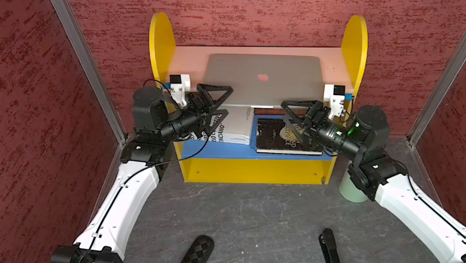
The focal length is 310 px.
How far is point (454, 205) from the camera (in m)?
1.025
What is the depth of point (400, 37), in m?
0.950
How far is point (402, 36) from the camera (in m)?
0.945
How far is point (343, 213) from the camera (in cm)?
101.7
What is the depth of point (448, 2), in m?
0.868
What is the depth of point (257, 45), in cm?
95.7
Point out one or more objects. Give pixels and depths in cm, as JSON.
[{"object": "black stapler", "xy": [329, 247], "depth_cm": 89.8}]
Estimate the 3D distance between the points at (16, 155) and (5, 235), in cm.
18.3
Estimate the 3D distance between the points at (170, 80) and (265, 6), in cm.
38.2
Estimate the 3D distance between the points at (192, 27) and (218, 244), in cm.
66.4
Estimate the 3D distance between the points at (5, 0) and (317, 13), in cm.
77.3
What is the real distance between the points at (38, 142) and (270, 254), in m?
0.708
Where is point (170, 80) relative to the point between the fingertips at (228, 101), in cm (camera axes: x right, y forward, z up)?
-12.9, -2.9, 4.1
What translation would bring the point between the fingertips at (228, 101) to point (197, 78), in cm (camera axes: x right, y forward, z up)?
-8.9, 8.1, 7.7
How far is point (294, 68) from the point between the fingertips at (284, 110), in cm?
17.5
